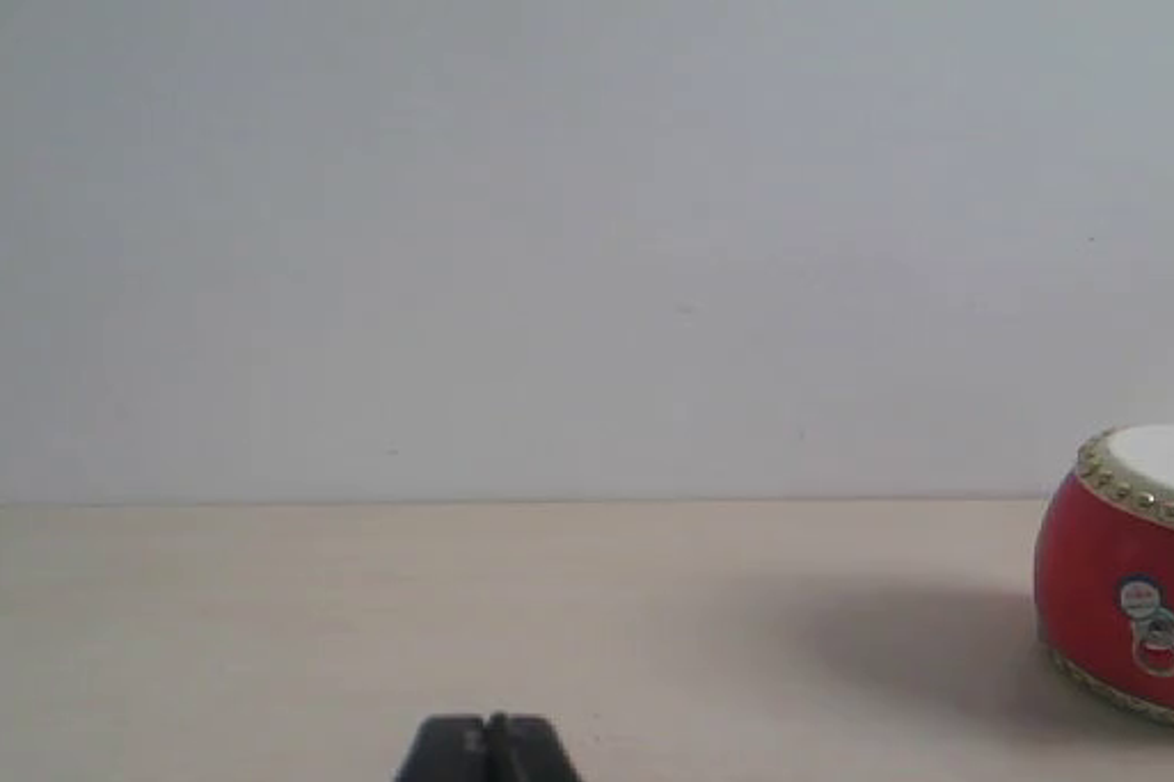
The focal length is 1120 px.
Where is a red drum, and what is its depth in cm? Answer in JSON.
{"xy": [1127, 554], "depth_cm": 47.5}
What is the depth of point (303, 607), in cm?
58.3
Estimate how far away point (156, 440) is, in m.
0.68
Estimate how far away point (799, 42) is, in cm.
59.3
